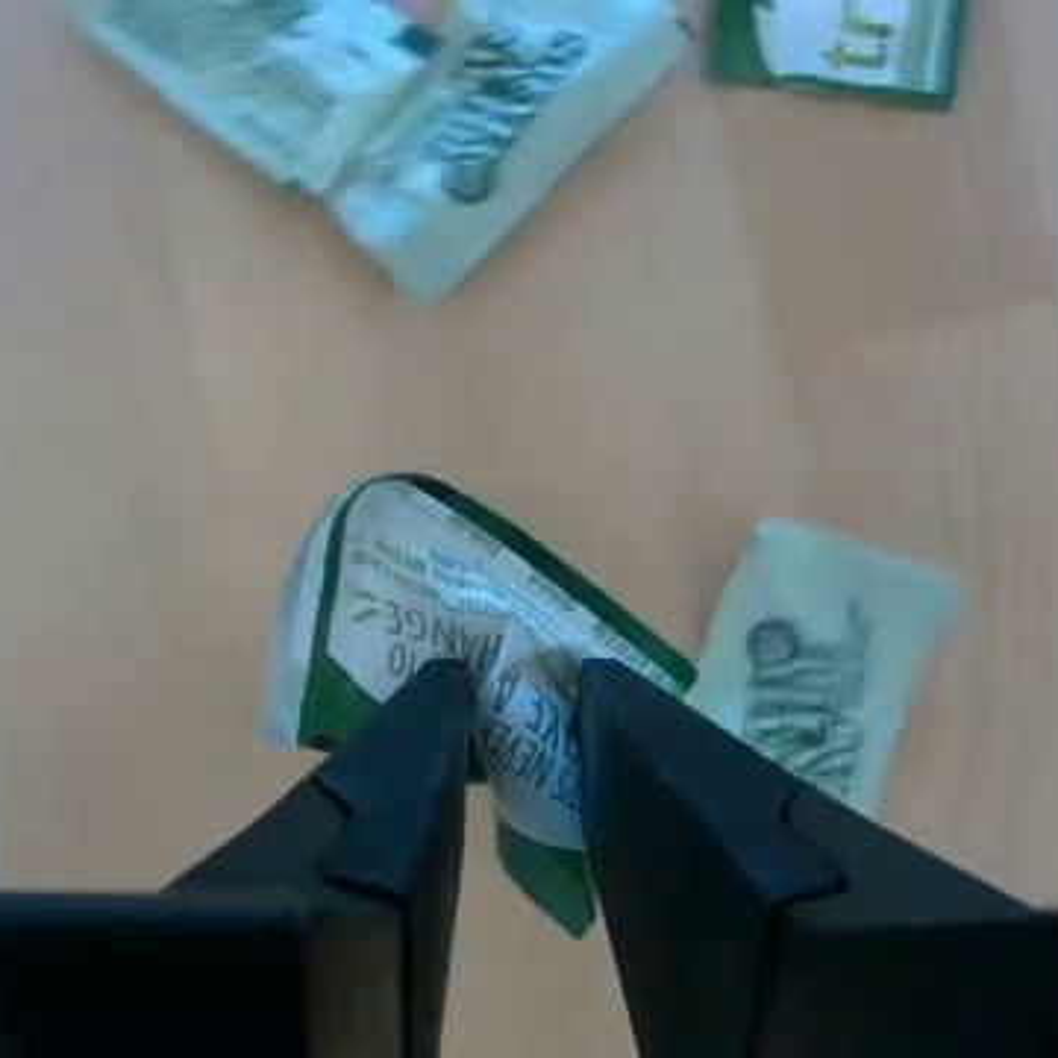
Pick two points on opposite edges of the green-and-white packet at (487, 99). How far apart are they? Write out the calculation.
True span ≈ 2.9 cm
Edge pixels: (438, 51), (562, 172)
Span in the image = √((562 − 438)² + (172 − 51)²) = 173 px
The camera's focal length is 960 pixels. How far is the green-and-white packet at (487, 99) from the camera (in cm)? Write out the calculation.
Depth = focal length × true span ÷ span in the image = 960 × 2.9 ÷ 173 = 16.1 cm
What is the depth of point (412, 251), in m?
0.156
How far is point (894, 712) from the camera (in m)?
0.152
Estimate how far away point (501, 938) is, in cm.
15.6
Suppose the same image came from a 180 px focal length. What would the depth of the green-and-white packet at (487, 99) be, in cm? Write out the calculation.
Depth = focal length × true span ÷ span in the image = 180 × 2.9 ÷ 173 = 3.0 cm
